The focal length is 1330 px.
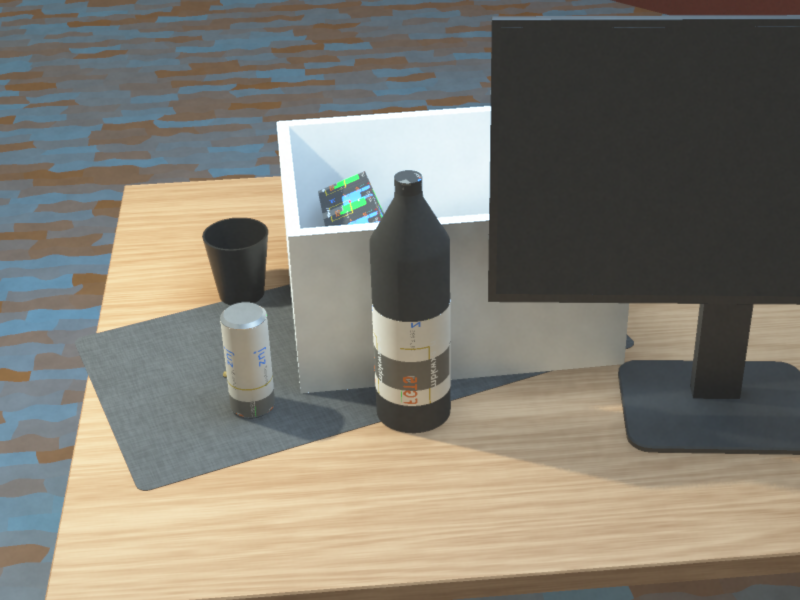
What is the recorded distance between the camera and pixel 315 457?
1.506 m

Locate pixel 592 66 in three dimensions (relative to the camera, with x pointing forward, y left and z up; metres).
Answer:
(1.333, -0.193, 0.234)

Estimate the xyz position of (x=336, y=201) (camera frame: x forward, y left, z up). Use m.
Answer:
(1.716, 0.082, 0.127)

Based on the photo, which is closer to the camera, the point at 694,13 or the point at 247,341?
the point at 247,341

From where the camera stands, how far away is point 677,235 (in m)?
1.434

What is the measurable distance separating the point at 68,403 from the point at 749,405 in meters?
1.789

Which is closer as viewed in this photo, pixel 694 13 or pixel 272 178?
pixel 272 178

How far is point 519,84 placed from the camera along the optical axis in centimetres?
134.8

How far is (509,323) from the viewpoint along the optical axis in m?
1.586

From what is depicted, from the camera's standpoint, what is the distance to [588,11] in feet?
15.847

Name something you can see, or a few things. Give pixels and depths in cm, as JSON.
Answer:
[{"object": "cup", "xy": [237, 265], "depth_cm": 172.5}]

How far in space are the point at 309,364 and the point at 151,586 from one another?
13.88 inches

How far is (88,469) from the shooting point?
149.8 cm

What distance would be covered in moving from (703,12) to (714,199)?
136.84 inches

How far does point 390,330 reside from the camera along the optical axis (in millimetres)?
1466

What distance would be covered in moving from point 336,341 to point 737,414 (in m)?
0.474

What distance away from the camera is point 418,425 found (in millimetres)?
1530

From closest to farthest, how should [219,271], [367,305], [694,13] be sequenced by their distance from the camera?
[367,305]
[219,271]
[694,13]
